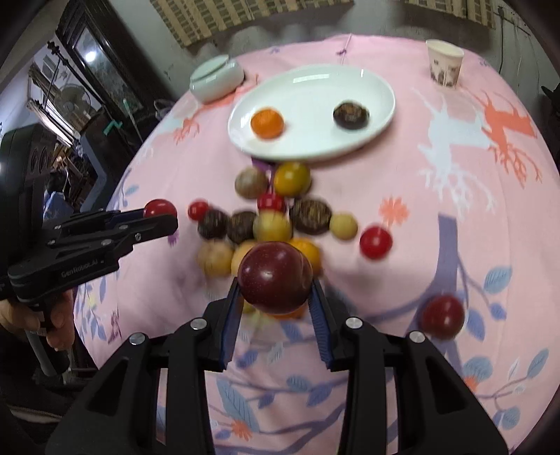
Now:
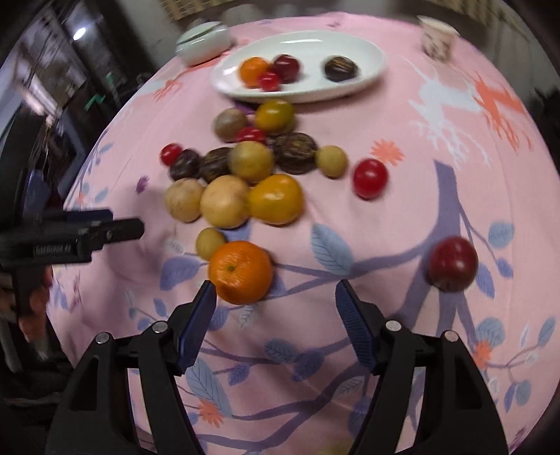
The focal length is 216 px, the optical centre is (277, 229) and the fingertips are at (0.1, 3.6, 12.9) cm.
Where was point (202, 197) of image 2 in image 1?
[232, 261]
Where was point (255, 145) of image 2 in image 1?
[275, 217]
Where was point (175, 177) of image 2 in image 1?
[205, 235]
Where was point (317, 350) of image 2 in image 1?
[326, 384]
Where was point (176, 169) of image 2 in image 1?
[205, 228]
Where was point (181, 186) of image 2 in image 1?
[212, 251]
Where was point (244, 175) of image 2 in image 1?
[266, 241]
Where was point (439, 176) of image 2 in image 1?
[441, 229]
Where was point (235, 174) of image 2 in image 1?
[259, 240]
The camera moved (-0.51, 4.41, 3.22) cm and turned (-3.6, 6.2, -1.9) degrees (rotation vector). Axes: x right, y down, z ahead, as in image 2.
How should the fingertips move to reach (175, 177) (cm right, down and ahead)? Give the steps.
Same point in image 1: (205, 235)
Lens distortion: too large to triangulate
Depth ≈ 20.8 cm
Right of the camera ≈ -10.9 cm
Down from the camera ≈ -5.6 cm
Offset = (right, down, depth) - fingertips = (-10.9, -5.6, 20.8) - (0.1, 3.6, 12.9) = (-11.0, -9.2, 7.9) cm
Between the fingers? no
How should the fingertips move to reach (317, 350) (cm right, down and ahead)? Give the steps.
Same point in image 1: (326, 384)
Lens distortion: too large to triangulate
Depth ≈ 13.0 cm
Right of the camera ≈ 2.8 cm
Down from the camera ≈ 8.4 cm
Offset = (right, down, depth) - fingertips = (2.8, 8.4, 13.0) - (0.1, 3.6, 12.9) = (2.7, 4.8, 0.1) cm
Between the fingers? no
